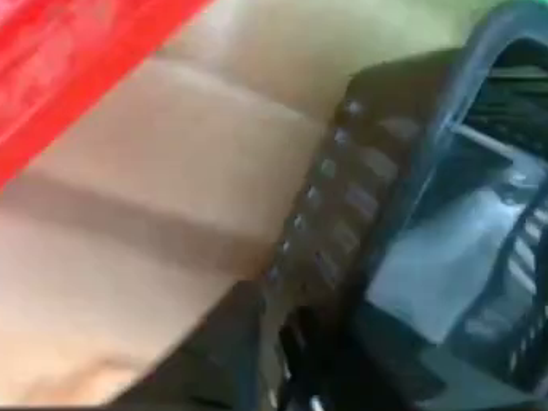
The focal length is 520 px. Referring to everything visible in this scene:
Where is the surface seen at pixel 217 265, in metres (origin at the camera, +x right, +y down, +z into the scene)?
(-0.016, 0.016, 0.141)

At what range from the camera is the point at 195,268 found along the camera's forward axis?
0.459ft

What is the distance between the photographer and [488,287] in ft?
0.516

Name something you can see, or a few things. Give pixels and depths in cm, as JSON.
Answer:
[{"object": "black basket", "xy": [520, 242], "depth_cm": 15.6}]

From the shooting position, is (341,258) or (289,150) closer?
(341,258)

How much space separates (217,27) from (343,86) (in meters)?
0.035

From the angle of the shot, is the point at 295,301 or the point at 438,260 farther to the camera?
the point at 438,260

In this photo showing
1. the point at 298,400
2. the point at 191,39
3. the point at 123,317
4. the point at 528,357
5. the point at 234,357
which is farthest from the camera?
the point at 528,357

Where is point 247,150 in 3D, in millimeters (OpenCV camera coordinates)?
(-7, -14, 131)

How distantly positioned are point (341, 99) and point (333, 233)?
4.1 cm

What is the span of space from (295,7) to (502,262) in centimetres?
9.5

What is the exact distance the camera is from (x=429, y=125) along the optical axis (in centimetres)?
8.0

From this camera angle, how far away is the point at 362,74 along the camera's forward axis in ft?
0.376

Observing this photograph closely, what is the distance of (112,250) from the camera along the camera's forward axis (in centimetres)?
13.1

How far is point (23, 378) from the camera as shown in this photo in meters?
0.138

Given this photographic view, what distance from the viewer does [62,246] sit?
5.00 inches

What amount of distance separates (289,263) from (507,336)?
0.286 feet

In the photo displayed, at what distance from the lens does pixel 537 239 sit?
15.8 centimetres
